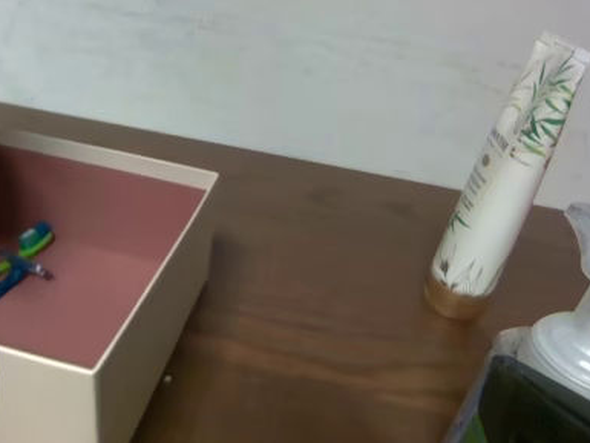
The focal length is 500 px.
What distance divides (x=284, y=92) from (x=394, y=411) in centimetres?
37.5

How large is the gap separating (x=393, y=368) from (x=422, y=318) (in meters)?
0.065

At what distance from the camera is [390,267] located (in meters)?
0.449

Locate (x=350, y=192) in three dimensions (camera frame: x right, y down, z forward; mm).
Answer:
(59, -33, 561)

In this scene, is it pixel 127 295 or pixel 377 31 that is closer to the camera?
pixel 127 295

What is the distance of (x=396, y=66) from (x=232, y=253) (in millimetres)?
281

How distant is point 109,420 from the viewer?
0.209 meters

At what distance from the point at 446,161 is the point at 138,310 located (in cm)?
46.4

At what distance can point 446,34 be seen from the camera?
527 mm

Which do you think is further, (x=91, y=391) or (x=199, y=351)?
(x=199, y=351)

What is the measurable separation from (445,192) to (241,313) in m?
0.338

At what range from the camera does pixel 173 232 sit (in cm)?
36.7

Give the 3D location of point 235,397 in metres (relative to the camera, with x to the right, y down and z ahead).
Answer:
(-0.036, 0.106, 0.298)

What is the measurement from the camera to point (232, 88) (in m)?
0.573

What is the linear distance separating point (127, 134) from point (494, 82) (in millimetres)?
418

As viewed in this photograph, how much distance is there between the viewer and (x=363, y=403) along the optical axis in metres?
0.315

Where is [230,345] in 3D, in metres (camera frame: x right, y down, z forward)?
(-0.044, 0.083, 0.333)

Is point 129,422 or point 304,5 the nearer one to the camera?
point 129,422

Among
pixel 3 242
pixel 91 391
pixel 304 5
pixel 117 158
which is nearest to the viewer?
pixel 91 391

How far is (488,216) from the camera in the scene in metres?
0.352

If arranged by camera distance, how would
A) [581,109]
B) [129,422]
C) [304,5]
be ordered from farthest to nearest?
[581,109] > [304,5] > [129,422]

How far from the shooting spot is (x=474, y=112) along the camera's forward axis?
56.5cm

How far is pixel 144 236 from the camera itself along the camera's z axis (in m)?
0.373
